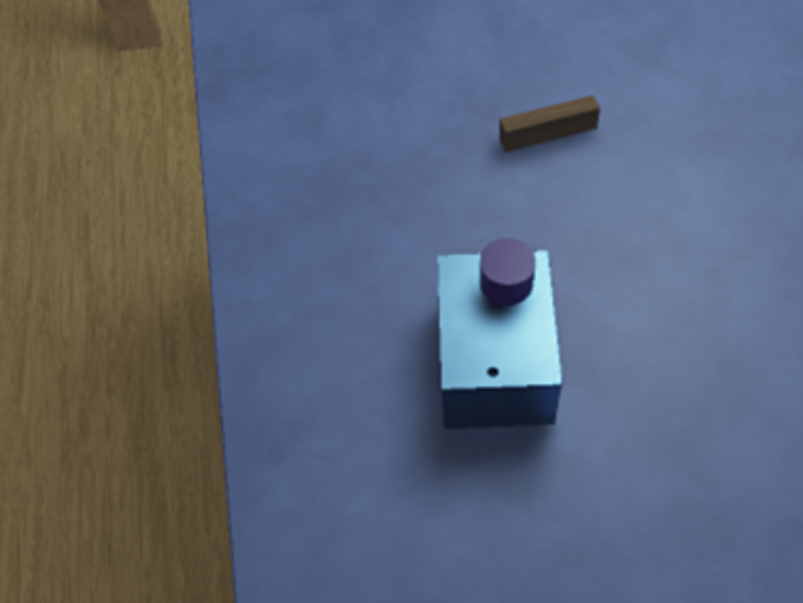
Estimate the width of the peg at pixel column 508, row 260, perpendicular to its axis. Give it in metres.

0.036 metres

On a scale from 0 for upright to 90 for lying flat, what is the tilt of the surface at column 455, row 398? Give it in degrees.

2 degrees

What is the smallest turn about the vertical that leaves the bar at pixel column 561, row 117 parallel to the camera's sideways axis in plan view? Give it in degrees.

17 degrees

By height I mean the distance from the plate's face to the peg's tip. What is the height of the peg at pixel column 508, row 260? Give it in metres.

0.025 metres

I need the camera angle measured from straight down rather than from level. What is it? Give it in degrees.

34 degrees

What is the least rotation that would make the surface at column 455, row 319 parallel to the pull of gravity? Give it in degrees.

90 degrees

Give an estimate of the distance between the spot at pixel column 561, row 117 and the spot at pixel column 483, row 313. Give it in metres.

0.216 metres

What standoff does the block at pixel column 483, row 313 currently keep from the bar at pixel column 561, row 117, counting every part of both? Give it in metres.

0.140 metres

